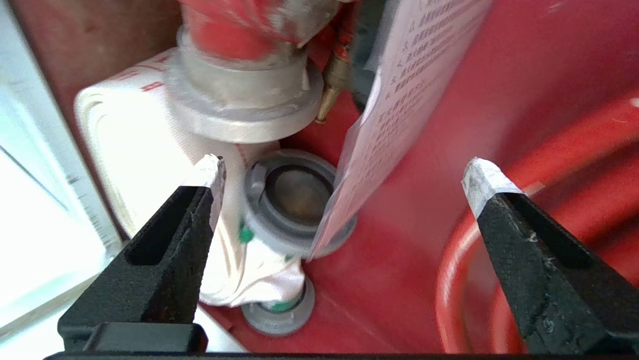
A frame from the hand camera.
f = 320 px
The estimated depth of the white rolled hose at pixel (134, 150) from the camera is 0.267 meters.
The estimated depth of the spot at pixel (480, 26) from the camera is 0.185 meters.
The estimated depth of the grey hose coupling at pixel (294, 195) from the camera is 0.290 meters.
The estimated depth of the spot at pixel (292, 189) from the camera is 0.291 meters.
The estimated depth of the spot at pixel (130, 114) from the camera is 0.240 meters.
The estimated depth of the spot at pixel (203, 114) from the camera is 0.187 meters.
